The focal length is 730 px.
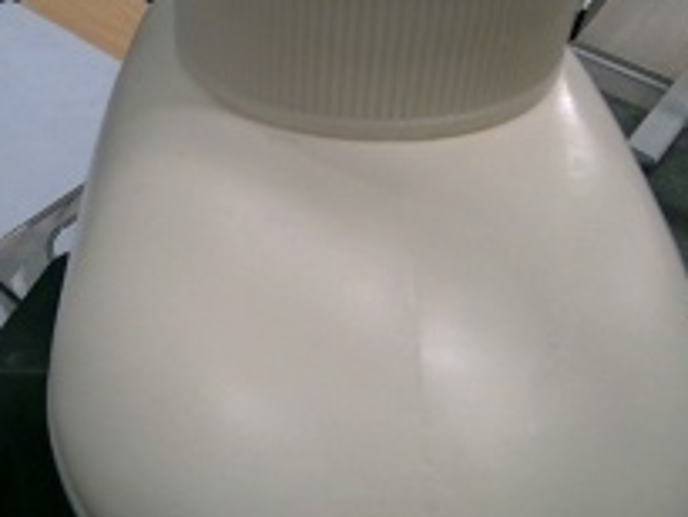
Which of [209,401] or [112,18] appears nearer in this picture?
[209,401]

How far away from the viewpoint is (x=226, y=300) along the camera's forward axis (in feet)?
0.21

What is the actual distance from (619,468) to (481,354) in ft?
0.05

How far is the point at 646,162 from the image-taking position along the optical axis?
4.670ft

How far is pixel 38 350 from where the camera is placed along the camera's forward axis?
0.08 meters

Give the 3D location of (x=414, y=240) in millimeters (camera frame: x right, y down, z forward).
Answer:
(6, -2, 67)

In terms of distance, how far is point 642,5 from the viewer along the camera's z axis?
1.81 metres

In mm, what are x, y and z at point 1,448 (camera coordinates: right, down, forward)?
(-35, 20, 72)

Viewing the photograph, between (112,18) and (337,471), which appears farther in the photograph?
(112,18)

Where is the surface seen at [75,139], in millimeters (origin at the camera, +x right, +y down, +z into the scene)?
(-175, -77, 457)

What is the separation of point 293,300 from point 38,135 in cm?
44.5

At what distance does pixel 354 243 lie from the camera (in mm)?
66

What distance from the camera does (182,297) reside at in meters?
0.06

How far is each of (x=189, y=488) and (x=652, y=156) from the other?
1501mm

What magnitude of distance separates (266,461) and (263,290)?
15 millimetres

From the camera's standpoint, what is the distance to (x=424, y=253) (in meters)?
0.07

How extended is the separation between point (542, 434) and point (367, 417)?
0.047 ft

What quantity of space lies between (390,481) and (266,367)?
1.3 centimetres

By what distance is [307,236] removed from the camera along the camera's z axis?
6.6cm

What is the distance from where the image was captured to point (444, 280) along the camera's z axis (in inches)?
2.56

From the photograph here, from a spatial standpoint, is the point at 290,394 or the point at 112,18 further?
the point at 112,18
